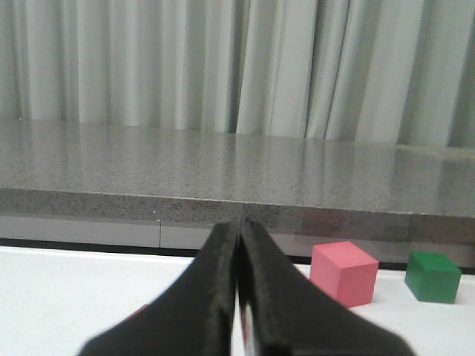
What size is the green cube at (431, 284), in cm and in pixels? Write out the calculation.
Actual size ≈ 6.8 cm
Opposite edges: (430, 301), (435, 253)
Size in the image = √((435 − 430)² + (301 − 253)²) = 48 px
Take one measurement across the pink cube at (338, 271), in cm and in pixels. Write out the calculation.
Actual size ≈ 8.1 cm
Opposite edges: (311, 267), (374, 278)
Size in the image = √((374 − 311)² + (278 − 267)²) = 64 px
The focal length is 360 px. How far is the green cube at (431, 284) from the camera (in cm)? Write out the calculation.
Distance from the camera = focal length × actual size ÷ size in the image = 360 × 6.8 ÷ 48 = 51.0 cm
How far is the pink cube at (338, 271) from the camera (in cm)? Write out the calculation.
Distance from the camera = focal length × actual size ÷ size in the image = 360 × 8.1 ÷ 64 = 45.6 cm
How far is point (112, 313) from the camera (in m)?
0.432
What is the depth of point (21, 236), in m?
0.568
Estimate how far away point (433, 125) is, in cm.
120.1
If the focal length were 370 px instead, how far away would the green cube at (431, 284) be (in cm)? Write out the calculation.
Distance from the camera = focal length × actual size ÷ size in the image = 370 × 6.8 ÷ 48 = 52.4 cm
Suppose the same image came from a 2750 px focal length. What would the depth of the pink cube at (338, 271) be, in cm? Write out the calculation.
Distance from the camera = focal length × actual size ÷ size in the image = 2750 × 8.1 ÷ 64 = 348.0 cm
